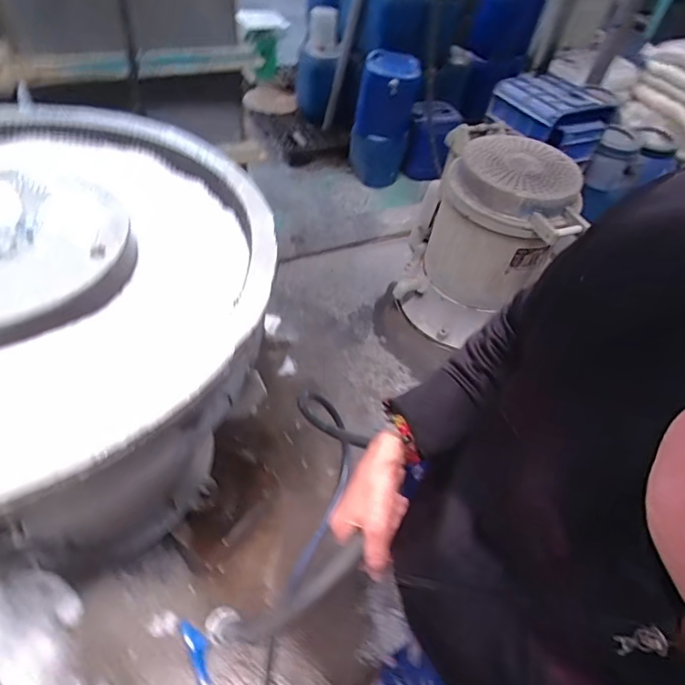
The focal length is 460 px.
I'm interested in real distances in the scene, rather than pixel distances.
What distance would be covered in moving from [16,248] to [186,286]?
1.077ft

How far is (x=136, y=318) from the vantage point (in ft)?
3.07

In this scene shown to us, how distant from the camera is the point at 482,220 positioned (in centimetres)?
155.8

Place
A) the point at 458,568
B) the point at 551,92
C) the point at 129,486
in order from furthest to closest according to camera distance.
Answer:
1. the point at 551,92
2. the point at 129,486
3. the point at 458,568

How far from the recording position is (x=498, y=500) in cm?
31.4

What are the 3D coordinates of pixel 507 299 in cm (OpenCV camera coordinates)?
(62.6, -16.5, 172.9)

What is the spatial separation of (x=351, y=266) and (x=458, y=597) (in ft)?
6.50

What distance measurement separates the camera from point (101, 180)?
1084 millimetres

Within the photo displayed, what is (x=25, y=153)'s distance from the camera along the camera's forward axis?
1068 millimetres

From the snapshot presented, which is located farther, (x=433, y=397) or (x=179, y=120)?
(x=179, y=120)

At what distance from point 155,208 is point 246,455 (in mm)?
803

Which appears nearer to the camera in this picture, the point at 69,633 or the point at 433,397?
the point at 433,397

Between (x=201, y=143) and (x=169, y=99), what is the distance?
947 mm

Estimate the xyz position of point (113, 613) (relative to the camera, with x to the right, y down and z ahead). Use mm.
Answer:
(-601, 712, 1196)

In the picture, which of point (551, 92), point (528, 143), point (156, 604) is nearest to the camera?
point (156, 604)

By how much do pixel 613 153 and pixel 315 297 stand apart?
1.75 m

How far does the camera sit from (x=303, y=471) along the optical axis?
1.49 metres

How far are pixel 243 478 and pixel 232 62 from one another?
1575 mm

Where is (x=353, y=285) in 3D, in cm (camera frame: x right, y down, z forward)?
(5.3, -28.1, 224.4)

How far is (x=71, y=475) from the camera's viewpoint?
554mm

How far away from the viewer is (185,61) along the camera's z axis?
1.72 m

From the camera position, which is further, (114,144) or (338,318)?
(338,318)

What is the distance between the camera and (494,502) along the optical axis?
0.32m
